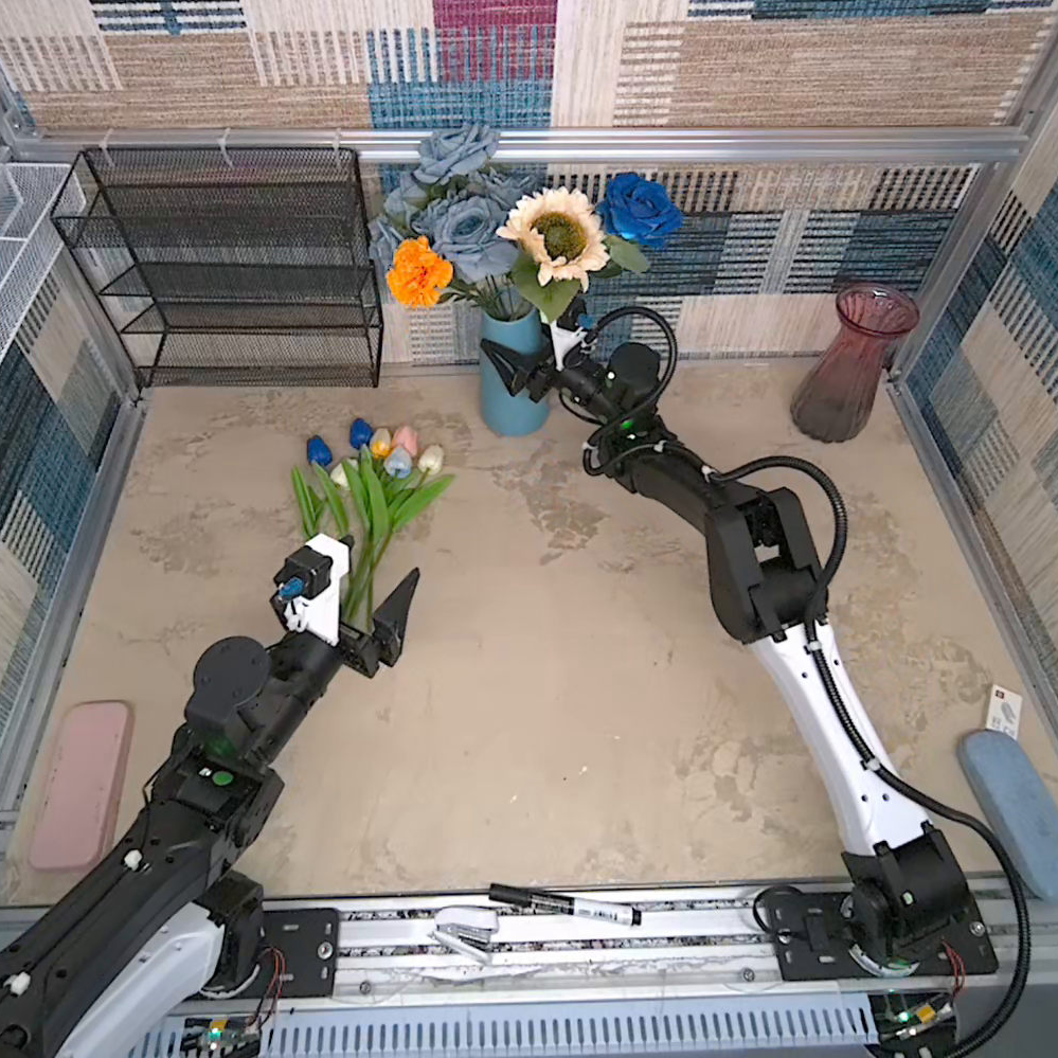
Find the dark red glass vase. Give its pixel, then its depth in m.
(837, 400), 1.061 m
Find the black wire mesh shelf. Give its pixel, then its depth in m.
(233, 265), 1.130 m
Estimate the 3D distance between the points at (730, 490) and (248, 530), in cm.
61.3
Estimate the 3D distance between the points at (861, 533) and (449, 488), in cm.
54.9
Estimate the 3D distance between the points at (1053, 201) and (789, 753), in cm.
71.3
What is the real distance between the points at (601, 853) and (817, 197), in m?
0.856
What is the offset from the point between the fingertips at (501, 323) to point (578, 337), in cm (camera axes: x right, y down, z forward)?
9.0, 3.1, -9.6
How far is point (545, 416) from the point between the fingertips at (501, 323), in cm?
18.4
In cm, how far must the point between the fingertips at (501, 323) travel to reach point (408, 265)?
20.0
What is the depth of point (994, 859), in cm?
75.4
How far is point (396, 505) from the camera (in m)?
1.048
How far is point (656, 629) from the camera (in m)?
0.961
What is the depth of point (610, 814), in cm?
82.9
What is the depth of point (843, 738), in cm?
70.4
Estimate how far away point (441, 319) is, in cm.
121.7
